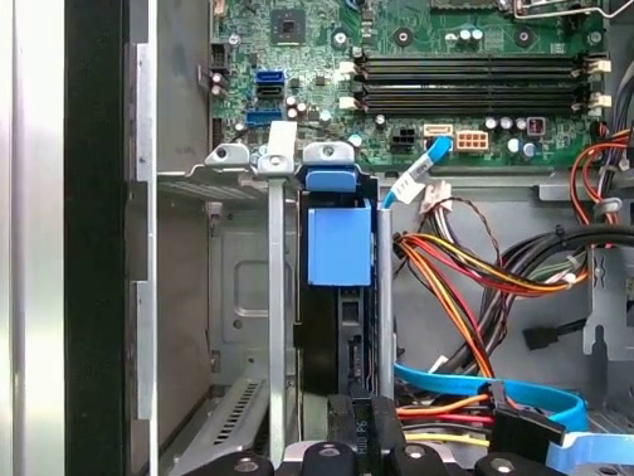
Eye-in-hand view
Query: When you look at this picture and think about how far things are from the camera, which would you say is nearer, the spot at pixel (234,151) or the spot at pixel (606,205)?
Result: Should be the spot at pixel (234,151).
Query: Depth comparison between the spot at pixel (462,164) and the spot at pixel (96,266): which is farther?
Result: Farther: the spot at pixel (462,164)
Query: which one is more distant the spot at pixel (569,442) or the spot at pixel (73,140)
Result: The spot at pixel (73,140) is the more distant one.
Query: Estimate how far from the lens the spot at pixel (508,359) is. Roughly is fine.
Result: The spot at pixel (508,359) sits about 32 centimeters away.
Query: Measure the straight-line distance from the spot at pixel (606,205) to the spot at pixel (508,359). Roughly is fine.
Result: Somewhere around 11 centimeters.
